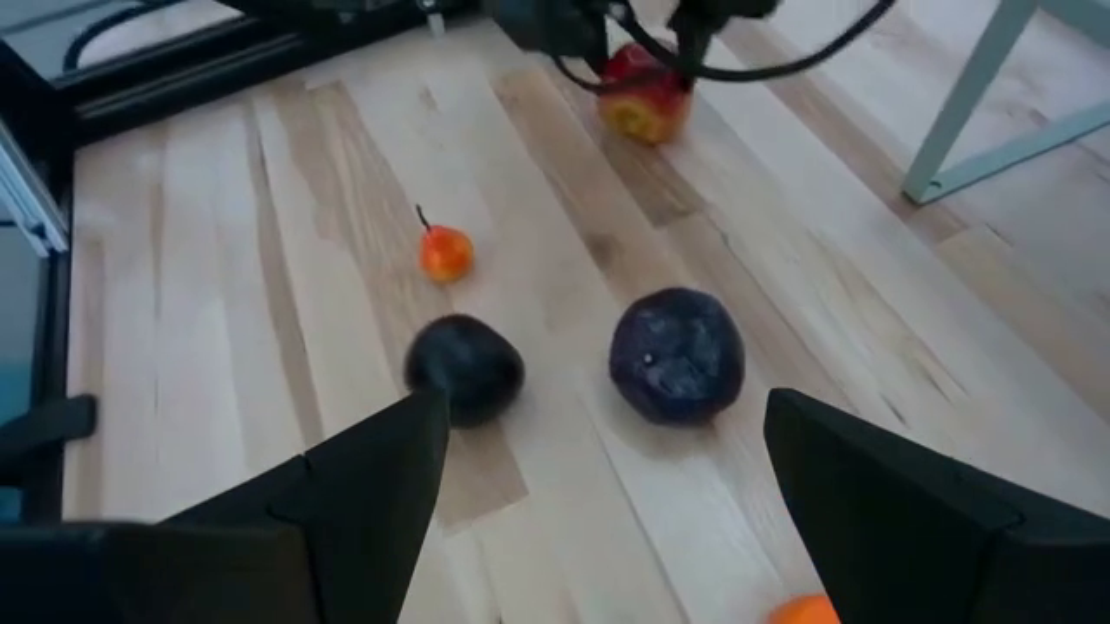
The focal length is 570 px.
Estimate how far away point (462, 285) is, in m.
0.343
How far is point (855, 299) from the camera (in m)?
0.310
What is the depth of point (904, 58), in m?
0.401
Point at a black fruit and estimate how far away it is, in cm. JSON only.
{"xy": [463, 361], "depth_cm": 26.0}
